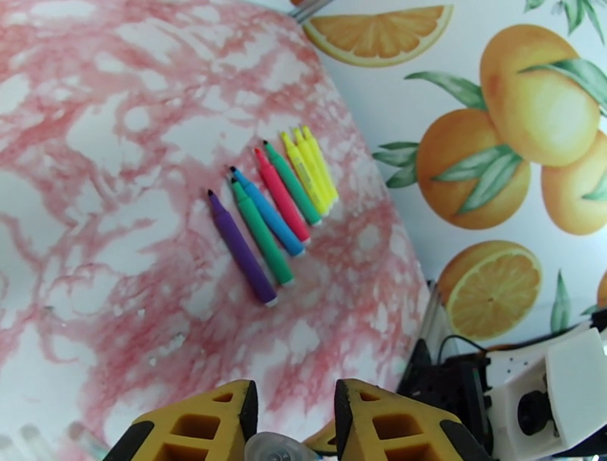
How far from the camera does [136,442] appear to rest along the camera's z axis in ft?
0.171

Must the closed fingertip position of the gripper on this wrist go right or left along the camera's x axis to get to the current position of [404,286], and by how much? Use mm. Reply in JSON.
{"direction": "right", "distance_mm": 200}

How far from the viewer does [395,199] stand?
0.723 m

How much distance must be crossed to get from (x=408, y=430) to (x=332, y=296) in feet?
1.094

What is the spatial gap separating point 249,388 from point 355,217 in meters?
0.436

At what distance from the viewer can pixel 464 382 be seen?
0.443 feet

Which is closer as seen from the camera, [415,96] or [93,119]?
[93,119]

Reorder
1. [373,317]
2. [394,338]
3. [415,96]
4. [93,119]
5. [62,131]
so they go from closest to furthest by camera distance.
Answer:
[62,131]
[93,119]
[373,317]
[394,338]
[415,96]

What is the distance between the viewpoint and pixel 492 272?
65.5 centimetres

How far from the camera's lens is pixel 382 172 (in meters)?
0.715

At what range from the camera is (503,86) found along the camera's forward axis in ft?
1.604

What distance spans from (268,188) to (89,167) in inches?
7.93

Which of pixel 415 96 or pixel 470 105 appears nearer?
pixel 470 105

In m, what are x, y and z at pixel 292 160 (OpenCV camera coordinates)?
(-0.006, -0.094, 0.405)

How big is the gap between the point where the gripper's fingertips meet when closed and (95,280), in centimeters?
17.7

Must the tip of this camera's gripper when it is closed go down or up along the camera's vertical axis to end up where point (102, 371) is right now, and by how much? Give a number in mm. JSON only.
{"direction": "down", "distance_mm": 45}

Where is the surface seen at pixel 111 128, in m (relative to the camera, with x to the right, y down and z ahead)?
(-0.158, -0.090, 0.228)

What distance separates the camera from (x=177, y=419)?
64 millimetres

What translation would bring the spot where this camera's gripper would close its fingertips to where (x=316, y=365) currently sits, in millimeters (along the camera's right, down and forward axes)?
(19, 96, 247)

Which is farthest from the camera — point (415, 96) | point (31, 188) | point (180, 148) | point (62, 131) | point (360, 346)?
point (415, 96)

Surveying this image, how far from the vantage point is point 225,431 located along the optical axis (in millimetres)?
61

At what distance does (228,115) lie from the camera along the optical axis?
1.133 feet

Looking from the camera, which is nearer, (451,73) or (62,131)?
(62,131)

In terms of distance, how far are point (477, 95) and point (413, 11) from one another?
0.225 meters

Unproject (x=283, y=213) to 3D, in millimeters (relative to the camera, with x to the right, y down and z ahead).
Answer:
(-15, -24, 359)

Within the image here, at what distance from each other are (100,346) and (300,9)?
74.9 cm

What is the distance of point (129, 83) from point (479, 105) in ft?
2.029
